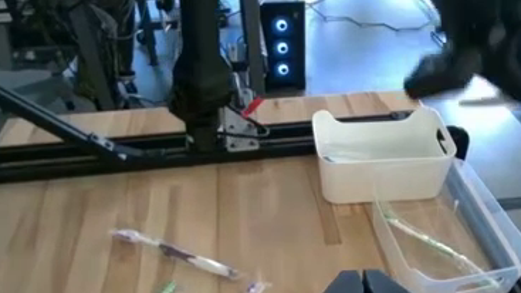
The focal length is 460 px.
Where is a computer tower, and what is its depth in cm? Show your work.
Position in the image: (281, 12)
Opposite edges: (282, 2), (285, 89)
Size in the image = sqrt((285 - 282)^2 + (89 - 2)^2) = 87 px
Real size ≈ 44.2 cm
Depth = focal length * real size / size in the image = 460 * 44.2 / 87 = 233.7 cm
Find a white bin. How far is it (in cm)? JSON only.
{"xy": [361, 148], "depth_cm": 74.2}
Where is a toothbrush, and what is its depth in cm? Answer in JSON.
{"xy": [131, 235], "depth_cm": 61.6}
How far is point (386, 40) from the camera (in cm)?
316.8
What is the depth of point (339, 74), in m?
2.791
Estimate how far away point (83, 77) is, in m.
1.852
